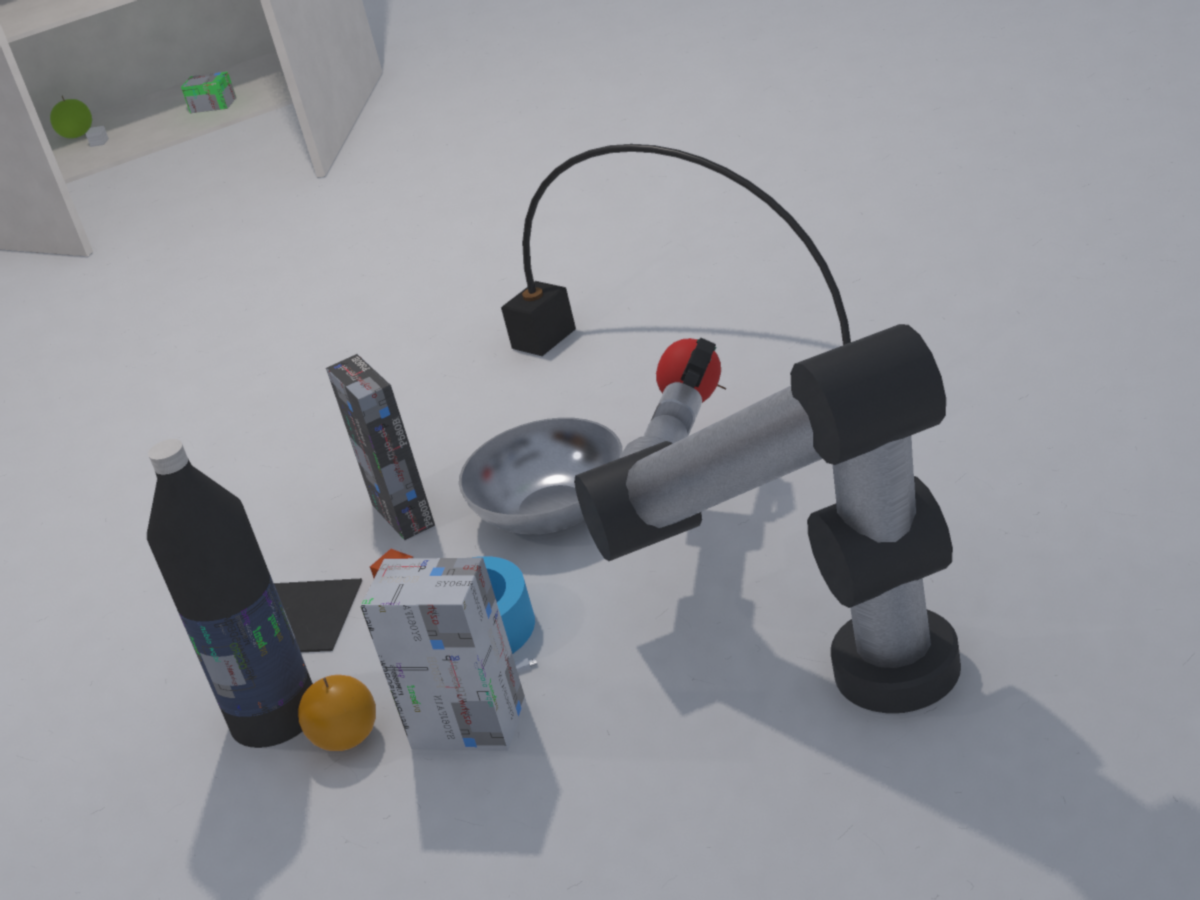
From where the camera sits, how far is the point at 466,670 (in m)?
1.500

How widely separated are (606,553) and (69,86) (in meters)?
1.939

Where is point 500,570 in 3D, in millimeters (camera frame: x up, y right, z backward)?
(-117, -97, -1691)

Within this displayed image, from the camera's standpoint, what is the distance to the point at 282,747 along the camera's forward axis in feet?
5.296

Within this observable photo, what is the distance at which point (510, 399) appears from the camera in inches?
80.48

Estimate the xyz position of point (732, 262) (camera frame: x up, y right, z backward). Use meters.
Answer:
(0.238, 0.168, -2.211)

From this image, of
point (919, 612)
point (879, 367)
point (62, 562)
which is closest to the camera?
point (879, 367)

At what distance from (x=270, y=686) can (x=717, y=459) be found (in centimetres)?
46.9

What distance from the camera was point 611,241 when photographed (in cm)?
232.7

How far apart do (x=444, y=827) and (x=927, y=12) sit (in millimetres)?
1758

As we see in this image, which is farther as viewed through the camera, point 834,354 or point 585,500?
point 585,500

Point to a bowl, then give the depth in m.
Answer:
(535, 473), 1.885 m

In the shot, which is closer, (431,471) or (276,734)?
(276,734)

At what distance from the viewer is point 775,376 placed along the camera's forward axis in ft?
6.462

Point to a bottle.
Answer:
[226,600]

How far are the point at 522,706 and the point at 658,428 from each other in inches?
11.82

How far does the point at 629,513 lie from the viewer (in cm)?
155.0

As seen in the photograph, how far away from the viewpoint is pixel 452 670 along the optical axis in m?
1.504

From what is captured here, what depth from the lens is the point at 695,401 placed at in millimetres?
1721
